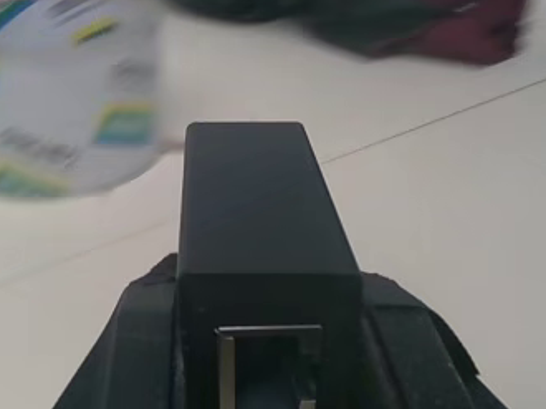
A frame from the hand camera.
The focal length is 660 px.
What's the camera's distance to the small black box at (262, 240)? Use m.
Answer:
About 0.08 m
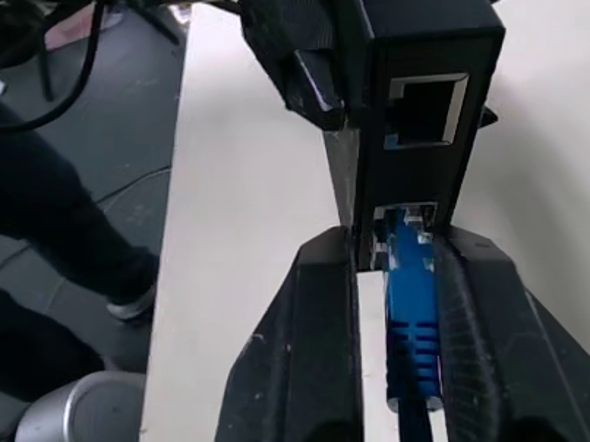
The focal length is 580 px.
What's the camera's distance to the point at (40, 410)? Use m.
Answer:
About 0.39 m
